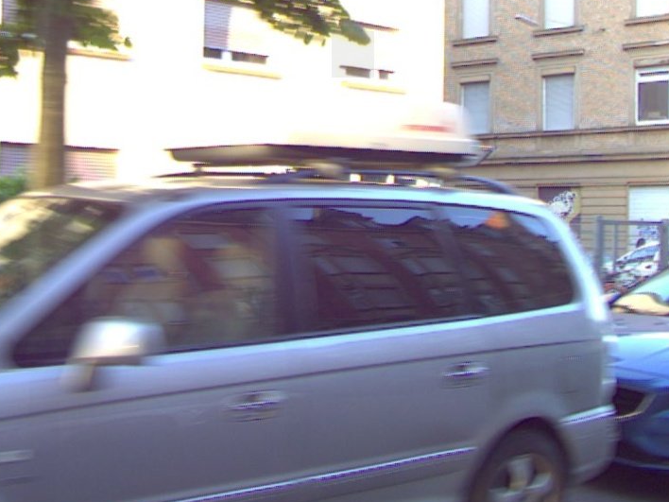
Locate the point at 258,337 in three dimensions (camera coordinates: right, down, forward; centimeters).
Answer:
(-29, 31, 350)

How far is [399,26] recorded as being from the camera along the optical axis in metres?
20.6

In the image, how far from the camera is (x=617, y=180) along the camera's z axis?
112ft

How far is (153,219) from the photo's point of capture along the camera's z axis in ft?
11.2

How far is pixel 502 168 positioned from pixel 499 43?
14.7ft

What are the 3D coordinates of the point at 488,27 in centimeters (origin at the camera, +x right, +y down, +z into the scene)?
(557, -803, 3602)

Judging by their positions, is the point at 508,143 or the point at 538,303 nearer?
the point at 538,303

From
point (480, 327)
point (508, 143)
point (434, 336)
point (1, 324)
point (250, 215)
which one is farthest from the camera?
point (508, 143)

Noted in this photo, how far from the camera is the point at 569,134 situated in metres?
34.7

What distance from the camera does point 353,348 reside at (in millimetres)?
3709

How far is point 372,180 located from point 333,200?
1.07ft

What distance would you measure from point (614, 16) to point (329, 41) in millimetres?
29214

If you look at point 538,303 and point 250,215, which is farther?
point 538,303

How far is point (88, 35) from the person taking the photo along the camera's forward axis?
23.5ft

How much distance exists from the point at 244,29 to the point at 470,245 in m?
13.8

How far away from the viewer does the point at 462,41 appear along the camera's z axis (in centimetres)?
3651

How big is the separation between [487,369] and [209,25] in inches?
564

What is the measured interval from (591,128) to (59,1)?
31.2 meters

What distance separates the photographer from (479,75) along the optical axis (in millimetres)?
36229

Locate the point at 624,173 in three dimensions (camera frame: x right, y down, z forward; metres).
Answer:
(9.64, -2.58, 33.85)

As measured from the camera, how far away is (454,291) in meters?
4.58

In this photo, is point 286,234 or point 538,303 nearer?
point 286,234

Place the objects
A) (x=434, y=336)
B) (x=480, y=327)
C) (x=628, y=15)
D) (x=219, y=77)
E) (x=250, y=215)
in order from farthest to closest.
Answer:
1. (x=628, y=15)
2. (x=219, y=77)
3. (x=480, y=327)
4. (x=434, y=336)
5. (x=250, y=215)
